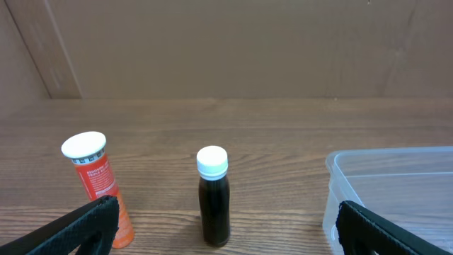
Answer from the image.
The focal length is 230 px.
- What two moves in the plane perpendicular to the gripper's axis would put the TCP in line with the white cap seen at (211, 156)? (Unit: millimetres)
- left by 15 millimetres, down by 47 millimetres
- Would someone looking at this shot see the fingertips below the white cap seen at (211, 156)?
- yes
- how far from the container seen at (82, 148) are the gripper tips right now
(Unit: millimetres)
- 158 millimetres
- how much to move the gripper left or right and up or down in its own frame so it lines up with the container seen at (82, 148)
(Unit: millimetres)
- left by 122 millimetres, down by 29 millimetres
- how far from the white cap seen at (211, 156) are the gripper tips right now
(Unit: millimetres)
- 123 millimetres
